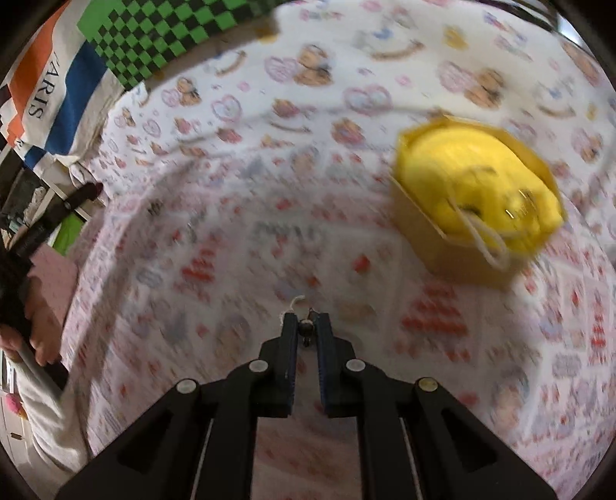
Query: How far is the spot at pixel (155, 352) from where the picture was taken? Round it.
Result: Maybe 15 cm.
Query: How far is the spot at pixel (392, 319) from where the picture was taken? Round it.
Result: Maybe 12 cm.
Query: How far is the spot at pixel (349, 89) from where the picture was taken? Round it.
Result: Maybe 14 cm.
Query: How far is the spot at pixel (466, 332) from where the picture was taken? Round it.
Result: Maybe 10 cm.
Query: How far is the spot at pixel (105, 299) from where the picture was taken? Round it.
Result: Maybe 21 cm.
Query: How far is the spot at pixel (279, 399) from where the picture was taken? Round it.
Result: Maybe 6 cm.
